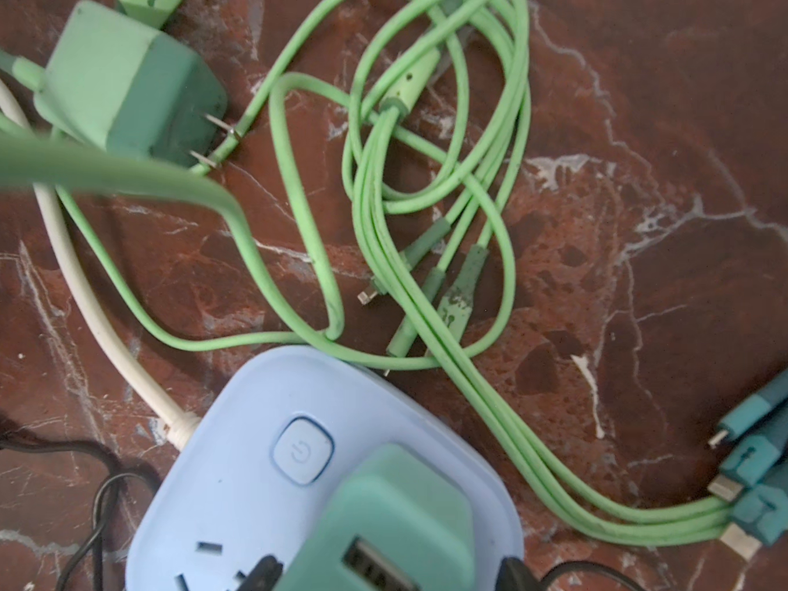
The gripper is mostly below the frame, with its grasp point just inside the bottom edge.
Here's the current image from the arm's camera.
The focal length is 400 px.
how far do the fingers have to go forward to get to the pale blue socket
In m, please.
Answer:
Approx. 0.024 m.
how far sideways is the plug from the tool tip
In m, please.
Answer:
From here, 0.001 m left.
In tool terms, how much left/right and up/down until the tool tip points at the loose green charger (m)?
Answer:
Approximately 0.079 m left and 0.100 m up.
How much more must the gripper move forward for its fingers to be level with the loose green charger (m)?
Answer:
0.087 m or so.
